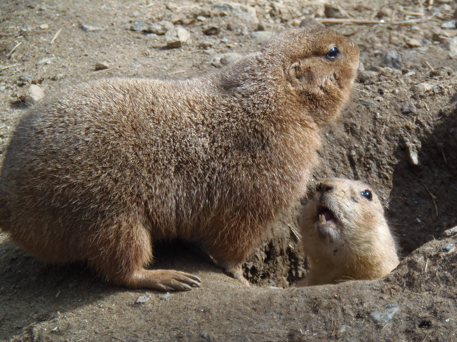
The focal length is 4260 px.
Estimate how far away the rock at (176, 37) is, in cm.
400.5
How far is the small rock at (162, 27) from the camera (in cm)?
400.0
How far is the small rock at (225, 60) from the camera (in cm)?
390.0
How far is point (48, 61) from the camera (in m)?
3.998
